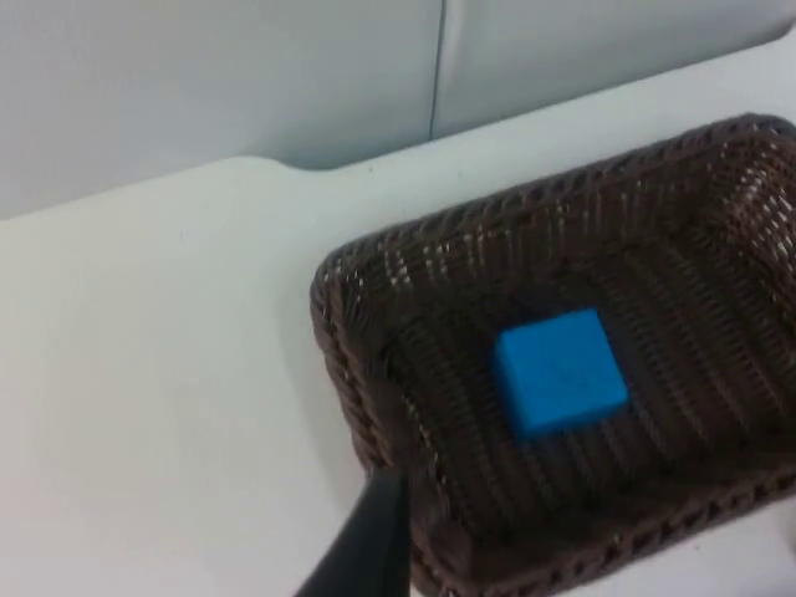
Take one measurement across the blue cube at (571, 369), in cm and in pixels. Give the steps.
True size ≈ 5.4 cm
Endpoints: (503, 388), (613, 358)
Size in the image = √((613 − 503)² + (388 − 358)²) = 114 px
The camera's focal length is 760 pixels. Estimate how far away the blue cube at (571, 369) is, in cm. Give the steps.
Distance from the camera = focal length × true size ÷ size in the image = 760 × 5.4 ÷ 114 = 36.0 cm
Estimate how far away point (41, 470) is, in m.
0.411
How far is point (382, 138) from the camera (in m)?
0.524
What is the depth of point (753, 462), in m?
0.374
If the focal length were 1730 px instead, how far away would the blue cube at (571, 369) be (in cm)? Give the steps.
Distance from the camera = focal length × true size ÷ size in the image = 1730 × 5.4 ÷ 114 = 81.9 cm
